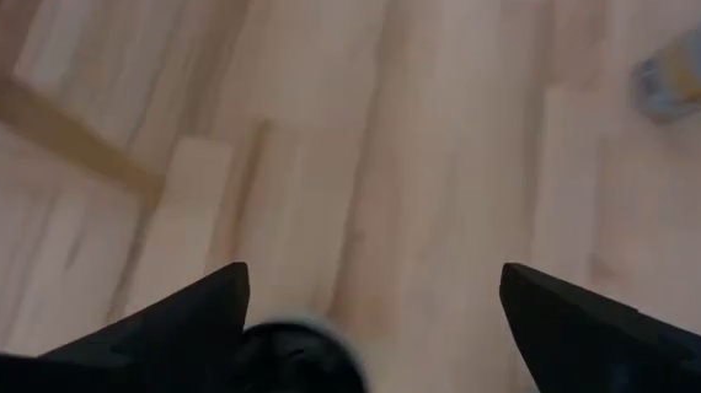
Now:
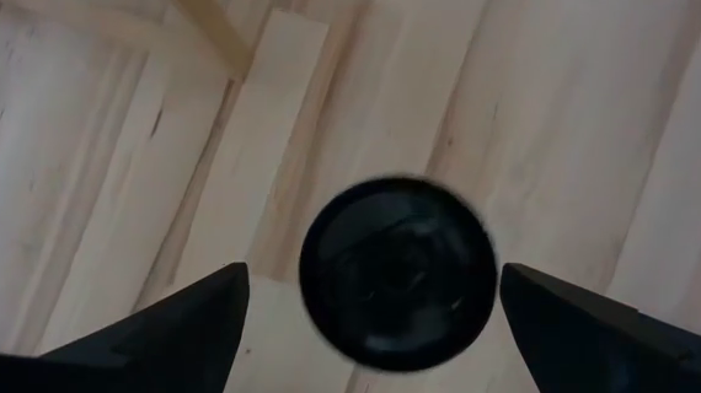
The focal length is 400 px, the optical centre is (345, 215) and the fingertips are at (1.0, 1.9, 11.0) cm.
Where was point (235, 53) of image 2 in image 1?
[145, 185]
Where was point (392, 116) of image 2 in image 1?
[302, 220]
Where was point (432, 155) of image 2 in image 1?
[342, 251]
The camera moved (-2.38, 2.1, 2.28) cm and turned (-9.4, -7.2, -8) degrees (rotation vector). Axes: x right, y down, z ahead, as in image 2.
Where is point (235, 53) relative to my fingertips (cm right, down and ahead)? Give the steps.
Same point in image 1: (145, 185)
Lens distortion: small
Without the rotation = (145, 185) rotated by (9.4, 7.2, 8) degrees = (210, 97)
Disparity in y = 97 - 53 = 44 px
Pixels from centre = 97 - 215 = -118 px
Depth = (focal length × move down - pixels from centre × move ahead) / disparity = (400 × 2.1 - (-118) × 2.28) / 44 = (840 - (-269.04)) / 44 = 1109.04 / 44 = 25.2 cm
Right of the camera = (x - centre x) × depth / focal length = (235 - 345) × 25.2 / 400 = -6.9 cm
Down from the camera = (y - centre y) × depth / focal length = (53 - 215) × 25.2 / 400 = -10.2 cm
From the fingertips = (right, down, depth) - fingertips = (-6.9, -10.2, 25.2) - (1.0, 1.9, 11.0) = (-7.9, -12.1, 14.2) cm
Would closing now pinch that exact spot? no
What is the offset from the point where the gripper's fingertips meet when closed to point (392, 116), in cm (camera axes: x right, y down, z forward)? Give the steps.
Same point in image 1: (302, 220)
Lens distortion: small
Without the rotation = (302, 220) rotated by (9.4, 7.2, 8) degrees = (356, 152)
Disparity in x = 356 - 392 = -36 px
Pixels from centre = 356 - 345 = 11 px
Depth = (focal length × move right - pixels from centre × move ahead) / disparity = (400 × (-2.38) - 11 × 2.28) / (-36) = (-952 - 25.08) / (-36) = -977.08 / (-36) = 27.1 cm
Right of the camera = (x - centre x) × depth / focal length = (392 - 345) × 27.1 / 400 = 3.2 cm
Down from the camera = (y - centre y) × depth / focal length = (116 - 215) × 27.1 / 400 = -6.7 cm
From the fingertips = (right, down, depth) - fingertips = (3.2, -6.7, 27.1) - (1.0, 1.9, 11.0) = (2.2, -8.6, 16.1) cm
Would closing now pinch that exact spot? no
